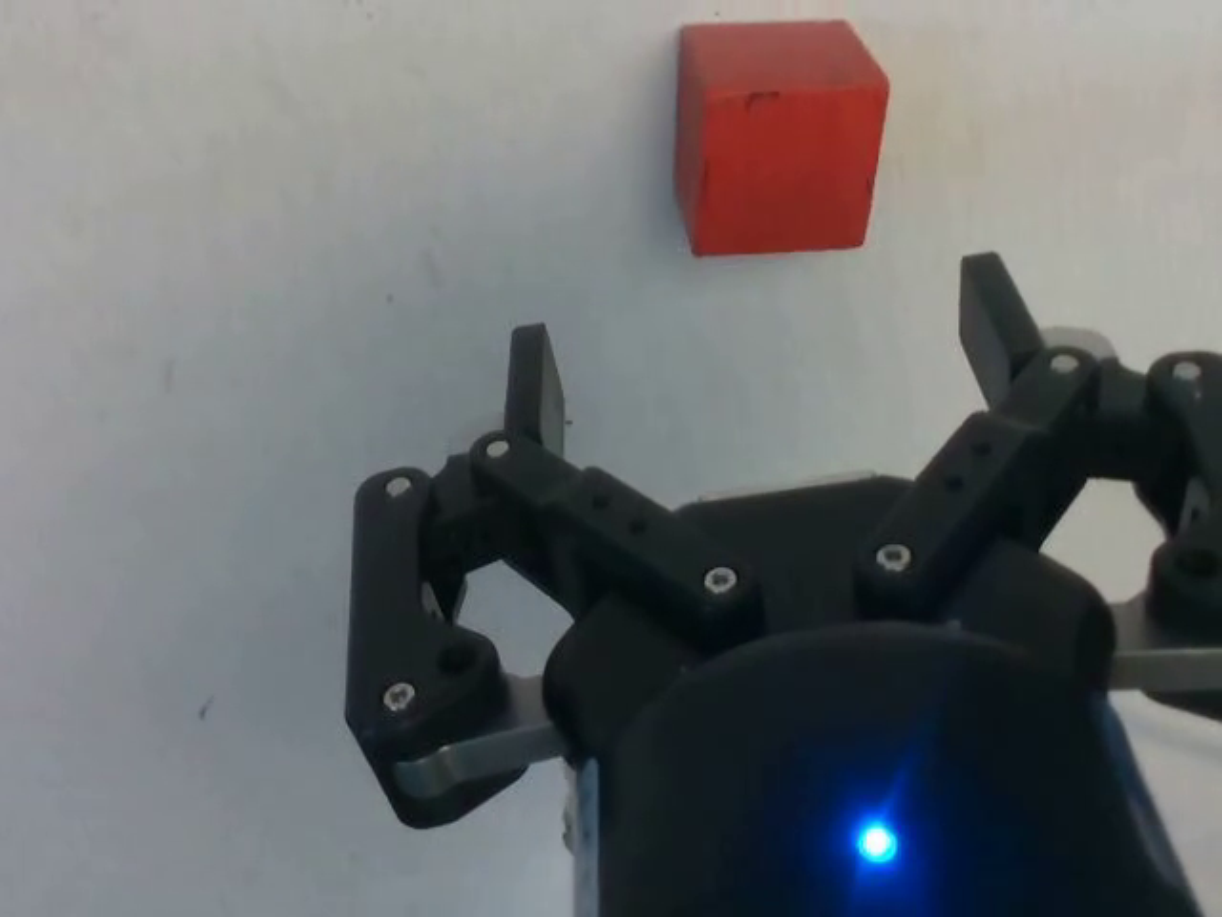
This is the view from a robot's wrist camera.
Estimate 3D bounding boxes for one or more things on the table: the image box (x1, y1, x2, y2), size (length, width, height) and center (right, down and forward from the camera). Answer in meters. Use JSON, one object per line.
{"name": "red cube", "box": [674, 21, 890, 254], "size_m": [0.053, 0.052, 0.050], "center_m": [0.046, -0.096, 0.347]}

